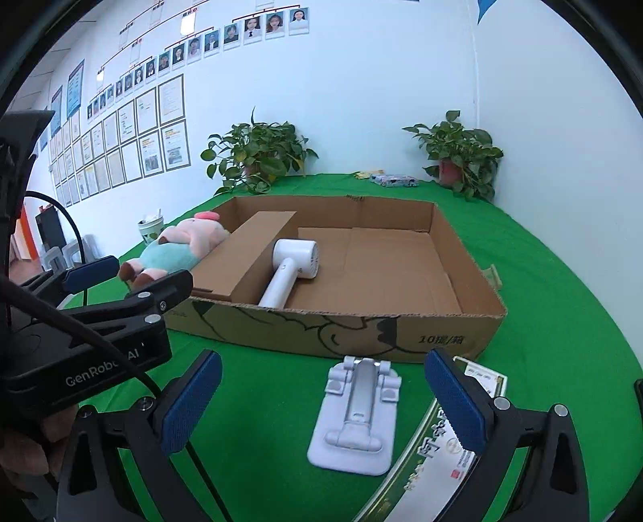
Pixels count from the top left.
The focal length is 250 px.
Camera distance of the spot at (448,185) (cm)? A rough figure will do. Reply in plain English.
The camera sees the spot at (448,185) at a depth of 106 cm.
Camera distance of the spot at (312,107) (cm)? A rough figure will do. Reply in plain English.
The camera sees the spot at (312,107) at a depth of 116 cm.
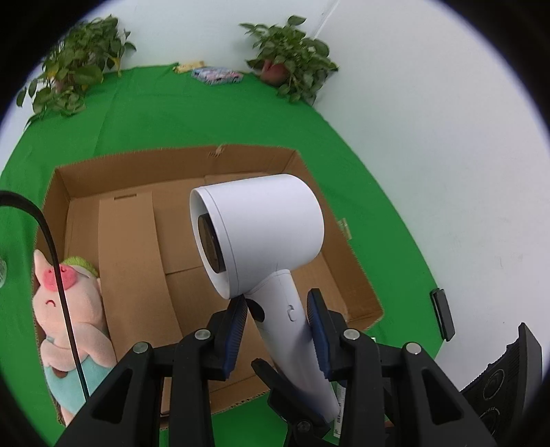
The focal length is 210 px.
Camera distance of the spot at (298,363) (cm)? A rough figure will do. Reply in plain English.
The camera sees the spot at (298,363) at a depth of 9 cm.
Camera distance of the spot at (163,131) (cm)? A rough figure will do. Reply in plain English.
The camera sees the spot at (163,131) at a depth of 37 cm.
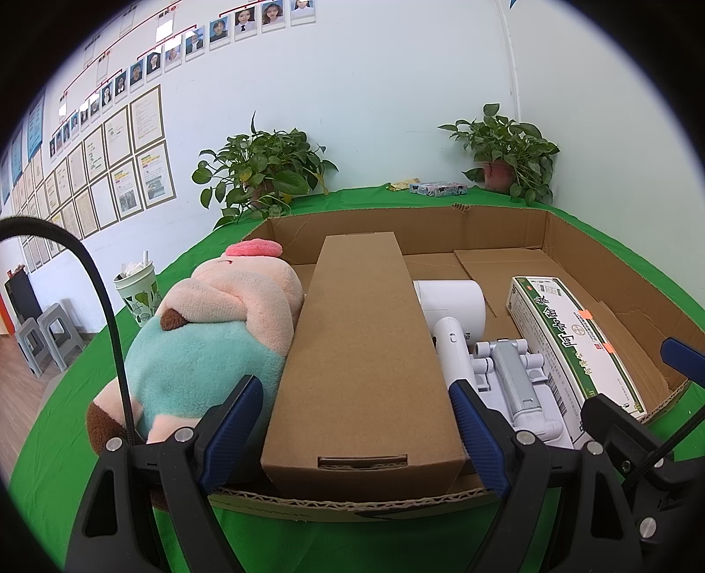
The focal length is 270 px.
Camera distance of the spot at (437,259) (cm)? A rough figure will do. Reply in plain English.
The camera sees the spot at (437,259) at a depth of 34 cm.
Camera distance of the spot at (362,223) (cm)? A rough figure will do. Reply in plain English.
The camera sees the spot at (362,223) at a depth of 34 cm.
